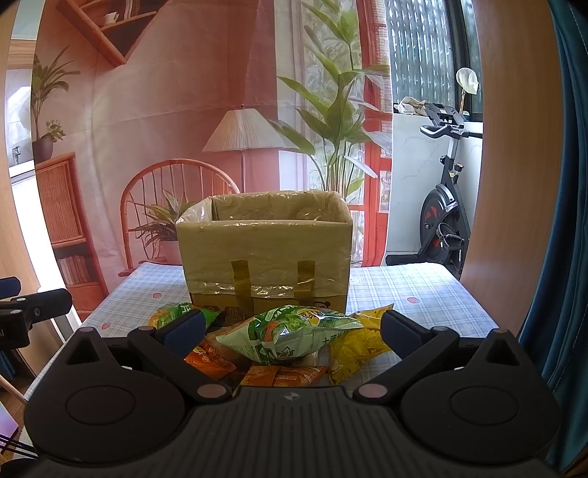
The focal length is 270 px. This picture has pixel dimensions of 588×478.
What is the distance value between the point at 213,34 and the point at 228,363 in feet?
2.690

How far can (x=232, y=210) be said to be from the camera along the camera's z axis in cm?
62.1

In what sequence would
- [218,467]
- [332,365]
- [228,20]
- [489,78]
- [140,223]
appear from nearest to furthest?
[218,467] < [332,365] < [489,78] < [228,20] < [140,223]

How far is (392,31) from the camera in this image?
1469mm

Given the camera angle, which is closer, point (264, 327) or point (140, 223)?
point (264, 327)

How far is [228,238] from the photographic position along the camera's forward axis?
0.437 m

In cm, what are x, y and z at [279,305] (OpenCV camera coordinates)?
(-2.2, 10.7, 48.0)

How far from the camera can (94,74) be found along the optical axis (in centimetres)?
54.5

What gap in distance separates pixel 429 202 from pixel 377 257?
85.6 centimetres

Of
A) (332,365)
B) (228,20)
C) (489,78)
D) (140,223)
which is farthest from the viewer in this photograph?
(140,223)

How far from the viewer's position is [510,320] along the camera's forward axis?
419 mm

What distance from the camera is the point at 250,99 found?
0.697 meters

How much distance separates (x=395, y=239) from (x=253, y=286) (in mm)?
1598

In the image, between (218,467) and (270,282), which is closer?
(218,467)

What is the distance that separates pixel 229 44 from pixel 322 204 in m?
0.543

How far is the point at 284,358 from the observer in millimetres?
326

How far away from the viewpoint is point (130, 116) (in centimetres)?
63.4

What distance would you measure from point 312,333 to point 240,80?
691 mm

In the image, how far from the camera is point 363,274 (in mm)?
692

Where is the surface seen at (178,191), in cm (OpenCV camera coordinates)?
(-33.8, -16.1, 75.5)

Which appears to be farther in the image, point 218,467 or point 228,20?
point 228,20

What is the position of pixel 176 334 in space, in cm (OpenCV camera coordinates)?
(-4.8, 3.7, 10.2)

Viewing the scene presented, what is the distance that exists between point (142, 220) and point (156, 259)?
0.461 ft
